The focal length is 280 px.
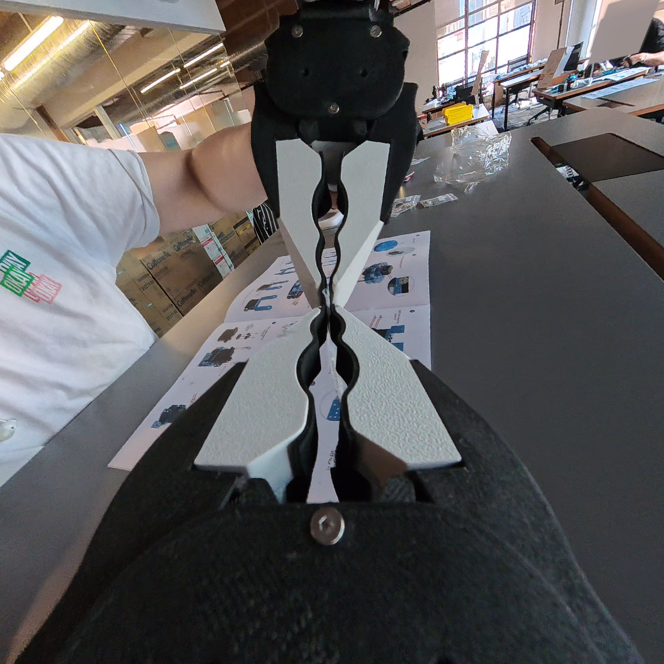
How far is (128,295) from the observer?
92.25 inches

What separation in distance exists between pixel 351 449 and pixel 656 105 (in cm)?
316.8

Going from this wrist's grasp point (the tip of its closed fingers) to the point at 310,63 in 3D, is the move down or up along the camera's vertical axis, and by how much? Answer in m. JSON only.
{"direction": "up", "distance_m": 0.127}

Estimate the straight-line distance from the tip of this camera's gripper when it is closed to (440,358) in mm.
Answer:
138

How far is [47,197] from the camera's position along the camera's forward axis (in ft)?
1.02

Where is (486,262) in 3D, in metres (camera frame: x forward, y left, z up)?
(0.334, -0.186, 0.083)

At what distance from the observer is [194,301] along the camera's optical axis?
9.634 feet

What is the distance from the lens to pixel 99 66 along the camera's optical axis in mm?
3493

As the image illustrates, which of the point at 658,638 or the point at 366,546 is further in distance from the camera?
the point at 658,638

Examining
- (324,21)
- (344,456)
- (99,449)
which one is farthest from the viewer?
(99,449)

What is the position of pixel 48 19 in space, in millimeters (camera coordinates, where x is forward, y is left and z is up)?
(2471, 2517, 2768)

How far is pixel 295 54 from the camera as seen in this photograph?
14.6 centimetres

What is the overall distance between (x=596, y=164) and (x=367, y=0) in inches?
21.10

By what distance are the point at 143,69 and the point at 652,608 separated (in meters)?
5.66

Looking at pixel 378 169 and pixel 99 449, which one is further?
pixel 99 449

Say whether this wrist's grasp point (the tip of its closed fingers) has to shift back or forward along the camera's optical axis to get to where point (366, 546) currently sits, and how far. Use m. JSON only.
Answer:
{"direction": "back", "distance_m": 0.106}

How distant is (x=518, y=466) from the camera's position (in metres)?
0.06

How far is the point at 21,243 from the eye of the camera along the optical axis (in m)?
0.30

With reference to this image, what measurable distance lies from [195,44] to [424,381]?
5.10 meters

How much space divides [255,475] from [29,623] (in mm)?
257

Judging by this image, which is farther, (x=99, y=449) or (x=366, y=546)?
(x=99, y=449)

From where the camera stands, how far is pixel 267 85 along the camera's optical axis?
0.485ft

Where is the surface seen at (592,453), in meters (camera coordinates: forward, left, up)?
(0.160, -0.150, -0.070)

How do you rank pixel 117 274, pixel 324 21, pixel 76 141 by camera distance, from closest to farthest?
pixel 324 21 → pixel 117 274 → pixel 76 141

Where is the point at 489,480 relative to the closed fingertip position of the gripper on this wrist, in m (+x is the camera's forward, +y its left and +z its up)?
(-0.092, -0.036, -0.046)

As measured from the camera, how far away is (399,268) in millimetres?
345

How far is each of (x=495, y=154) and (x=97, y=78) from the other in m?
5.44
